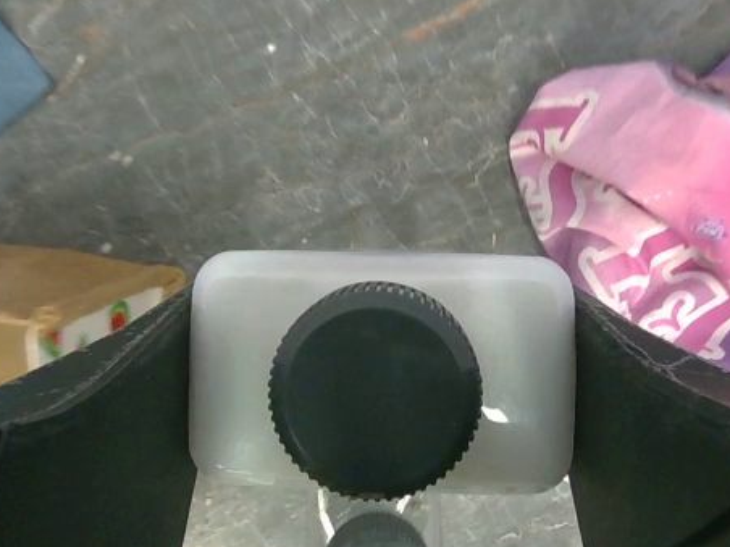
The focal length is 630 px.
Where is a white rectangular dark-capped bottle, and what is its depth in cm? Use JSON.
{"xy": [380, 379], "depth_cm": 10.3}
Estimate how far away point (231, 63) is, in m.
0.37
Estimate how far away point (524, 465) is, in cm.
11.7
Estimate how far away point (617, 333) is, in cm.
10.8
